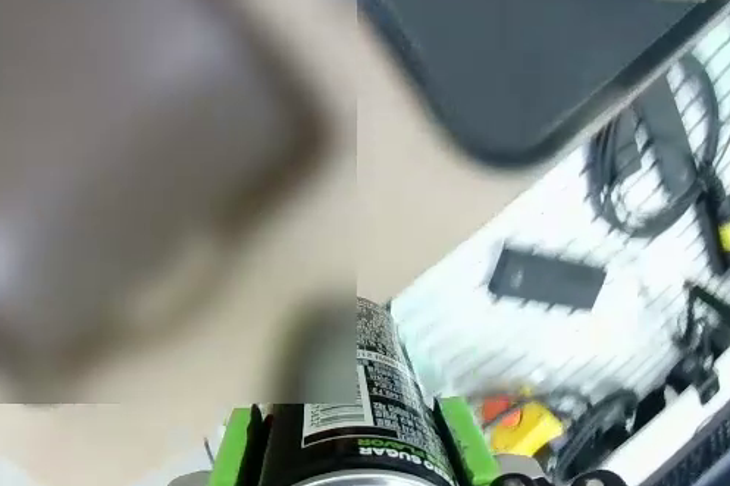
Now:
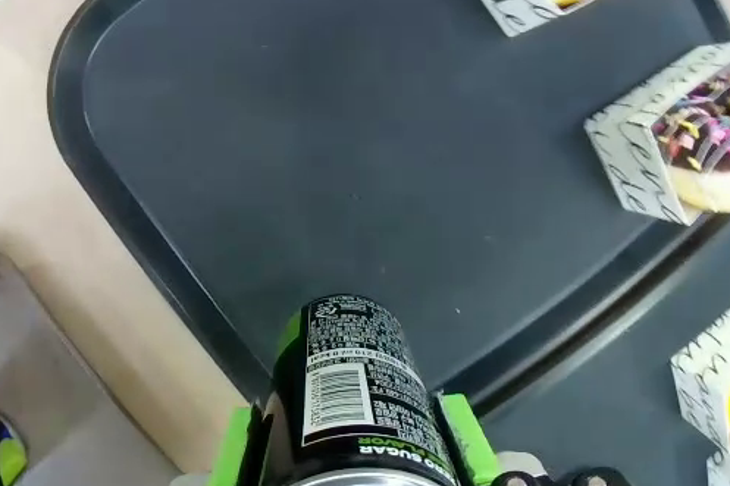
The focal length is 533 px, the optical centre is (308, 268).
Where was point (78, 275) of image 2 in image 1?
out of view
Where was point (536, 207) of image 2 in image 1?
out of view
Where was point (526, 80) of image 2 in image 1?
out of view
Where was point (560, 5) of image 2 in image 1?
out of view
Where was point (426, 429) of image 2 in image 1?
on the gripper
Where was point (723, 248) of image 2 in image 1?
out of view
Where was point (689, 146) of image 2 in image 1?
out of view
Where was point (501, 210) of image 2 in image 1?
out of view
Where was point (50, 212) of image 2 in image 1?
out of view
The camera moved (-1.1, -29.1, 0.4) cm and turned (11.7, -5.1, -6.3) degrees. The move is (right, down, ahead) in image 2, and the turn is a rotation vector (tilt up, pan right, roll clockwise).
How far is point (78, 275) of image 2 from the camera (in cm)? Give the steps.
Same point in image 1: out of view, so can't triangulate
Estimated depth ~ 24.7 cm
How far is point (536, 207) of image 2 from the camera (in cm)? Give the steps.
Same point in image 1: out of view, so can't triangulate
Estimated depth ~ 24.5 cm
